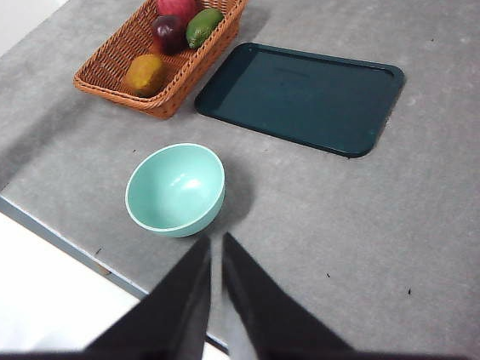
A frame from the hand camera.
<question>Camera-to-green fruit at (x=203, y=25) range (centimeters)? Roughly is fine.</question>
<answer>62</answer>
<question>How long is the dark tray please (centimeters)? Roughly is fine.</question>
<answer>27</answer>
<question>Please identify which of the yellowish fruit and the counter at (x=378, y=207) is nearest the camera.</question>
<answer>counter</answer>
